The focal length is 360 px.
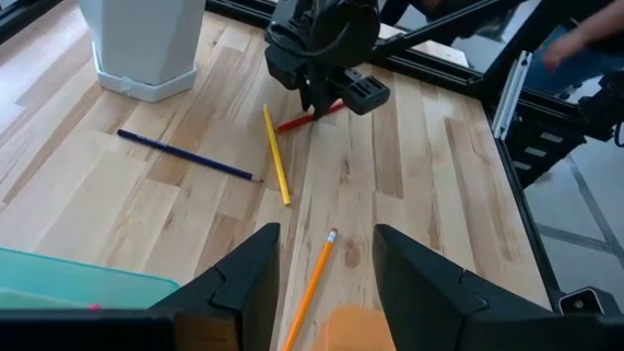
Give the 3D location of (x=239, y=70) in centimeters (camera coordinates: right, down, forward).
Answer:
(-11.1, -16.0, 53.9)

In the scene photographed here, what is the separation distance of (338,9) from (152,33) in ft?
0.664

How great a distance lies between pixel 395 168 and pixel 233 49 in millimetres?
318

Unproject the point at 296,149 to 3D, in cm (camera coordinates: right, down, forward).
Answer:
(-2.0, -3.4, 46.5)

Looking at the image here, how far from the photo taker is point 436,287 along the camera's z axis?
68mm

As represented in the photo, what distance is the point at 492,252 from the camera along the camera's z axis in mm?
449

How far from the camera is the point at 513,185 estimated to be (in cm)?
55.1

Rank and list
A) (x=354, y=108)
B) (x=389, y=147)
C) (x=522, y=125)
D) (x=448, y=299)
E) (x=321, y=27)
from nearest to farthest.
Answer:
1. (x=448, y=299)
2. (x=321, y=27)
3. (x=354, y=108)
4. (x=389, y=147)
5. (x=522, y=125)

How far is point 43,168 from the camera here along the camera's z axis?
34.2cm

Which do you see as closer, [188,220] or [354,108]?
[188,220]

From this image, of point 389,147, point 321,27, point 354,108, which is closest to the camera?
point 321,27

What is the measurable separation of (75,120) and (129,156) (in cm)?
8.0

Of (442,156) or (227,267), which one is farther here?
(442,156)

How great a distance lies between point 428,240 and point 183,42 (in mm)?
375

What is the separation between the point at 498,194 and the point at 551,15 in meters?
0.299

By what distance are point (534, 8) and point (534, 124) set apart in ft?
0.758

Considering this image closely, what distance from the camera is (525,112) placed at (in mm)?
707

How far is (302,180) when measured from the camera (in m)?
0.433

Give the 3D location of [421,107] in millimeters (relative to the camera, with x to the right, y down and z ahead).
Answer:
(189, -117, 621)

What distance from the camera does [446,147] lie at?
56.7cm

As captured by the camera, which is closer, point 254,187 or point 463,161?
point 254,187

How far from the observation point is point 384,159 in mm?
503

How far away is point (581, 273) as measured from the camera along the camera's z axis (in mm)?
1737
